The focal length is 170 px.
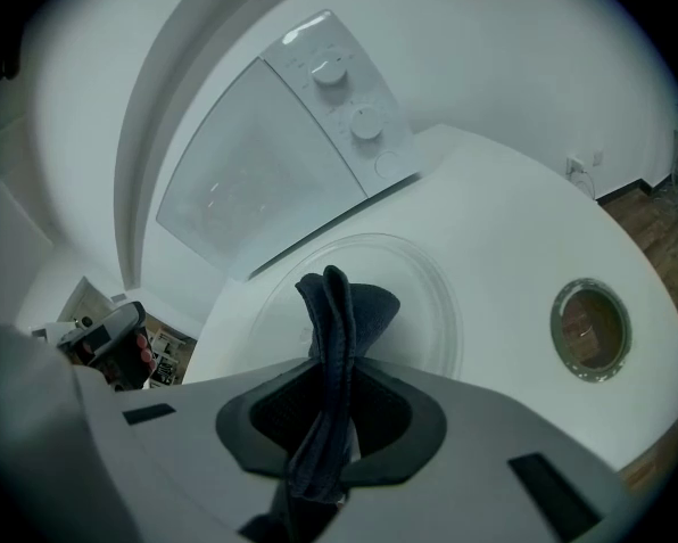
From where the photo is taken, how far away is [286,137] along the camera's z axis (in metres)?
0.183

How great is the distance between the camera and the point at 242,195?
240 millimetres

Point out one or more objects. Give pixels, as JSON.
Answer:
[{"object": "glass plate", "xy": [430, 303]}]

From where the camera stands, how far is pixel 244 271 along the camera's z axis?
1.217ft

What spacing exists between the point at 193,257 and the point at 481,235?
4.788 feet

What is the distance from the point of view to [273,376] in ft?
0.255

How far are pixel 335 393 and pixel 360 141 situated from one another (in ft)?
0.839

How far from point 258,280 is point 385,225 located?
29.6 cm

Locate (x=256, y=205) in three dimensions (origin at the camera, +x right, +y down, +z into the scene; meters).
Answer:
(-0.135, -0.108, 0.256)

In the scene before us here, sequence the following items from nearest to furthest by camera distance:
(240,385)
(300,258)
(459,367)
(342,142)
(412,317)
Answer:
(240,385), (459,367), (412,317), (342,142), (300,258)

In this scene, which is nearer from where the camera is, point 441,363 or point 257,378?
point 257,378

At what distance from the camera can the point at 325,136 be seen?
18.4 cm

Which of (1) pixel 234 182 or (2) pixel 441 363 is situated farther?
(1) pixel 234 182

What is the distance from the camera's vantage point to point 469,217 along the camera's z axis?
0.149 m

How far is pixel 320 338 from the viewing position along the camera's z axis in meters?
0.091

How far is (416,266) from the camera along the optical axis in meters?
0.156

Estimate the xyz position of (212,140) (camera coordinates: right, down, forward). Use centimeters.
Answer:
(-17.7, -18.4, 17.3)

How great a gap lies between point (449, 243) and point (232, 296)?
0.487m
